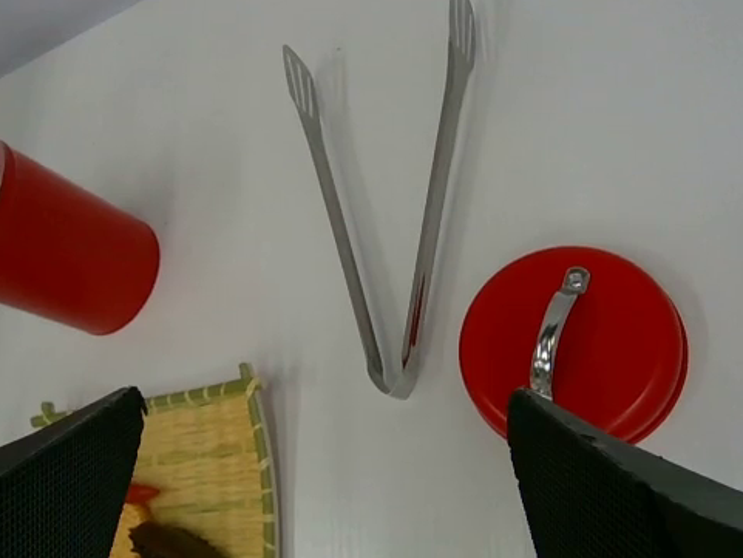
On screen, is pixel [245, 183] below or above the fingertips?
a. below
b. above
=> b.
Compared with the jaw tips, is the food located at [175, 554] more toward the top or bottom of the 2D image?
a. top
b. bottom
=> b.
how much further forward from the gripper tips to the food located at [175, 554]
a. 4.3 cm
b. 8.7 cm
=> a.
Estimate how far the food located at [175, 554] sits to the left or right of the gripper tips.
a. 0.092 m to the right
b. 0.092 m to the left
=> b.
